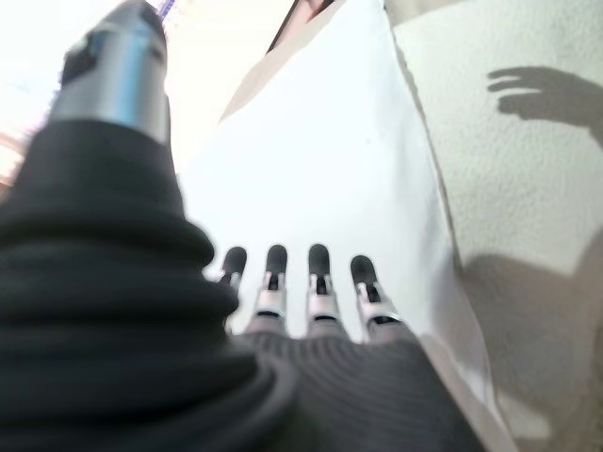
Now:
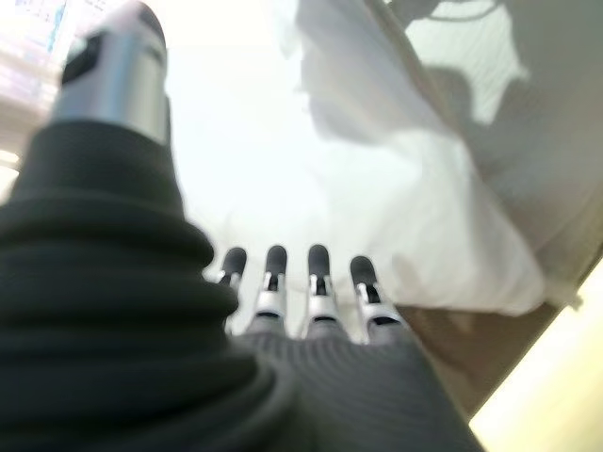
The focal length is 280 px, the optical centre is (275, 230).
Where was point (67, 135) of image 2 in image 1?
on the gripper
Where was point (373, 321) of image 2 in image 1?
on the gripper
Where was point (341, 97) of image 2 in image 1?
hidden
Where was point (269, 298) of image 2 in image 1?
on the gripper
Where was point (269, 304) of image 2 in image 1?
on the gripper
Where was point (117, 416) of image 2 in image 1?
on the gripper
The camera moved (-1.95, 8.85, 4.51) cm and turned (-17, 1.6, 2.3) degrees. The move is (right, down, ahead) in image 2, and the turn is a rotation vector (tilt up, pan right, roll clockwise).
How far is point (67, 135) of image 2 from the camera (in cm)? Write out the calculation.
Same point in image 1: it moves with the camera, so can't triangulate
Depth by eye ≈ 6.3 cm
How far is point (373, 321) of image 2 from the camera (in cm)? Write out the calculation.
Same point in image 1: it moves with the camera, so can't triangulate
Depth by eye ≈ 10.6 cm
